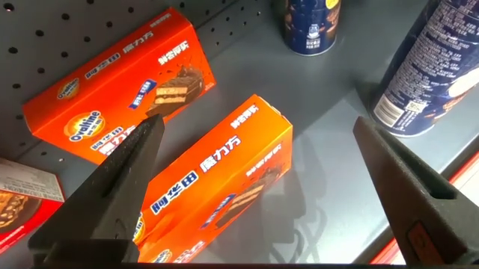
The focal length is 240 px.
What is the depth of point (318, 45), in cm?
30.1
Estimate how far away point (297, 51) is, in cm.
31.3
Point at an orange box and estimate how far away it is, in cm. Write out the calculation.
Pixel: (138, 82)
Edges: (49, 142), (199, 43)
Apparent size = √((199 − 49)² + (142 − 43)²) = 180 px
Actual size ≈ 17.0 cm
Distance = focal length × actual size ÷ apparent size = 240 × 17.0 ÷ 180 = 22.7 cm
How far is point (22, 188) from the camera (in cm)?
23.7
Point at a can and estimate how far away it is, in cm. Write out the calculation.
Pixel: (431, 77)
Edges: (401, 45), (470, 89)
Apparent size = √((470 − 401)² + (89 − 45)²) = 82 px
Actual size ≈ 6.1 cm
Distance = focal length × actual size ÷ apparent size = 240 × 6.1 ÷ 82 = 17.9 cm
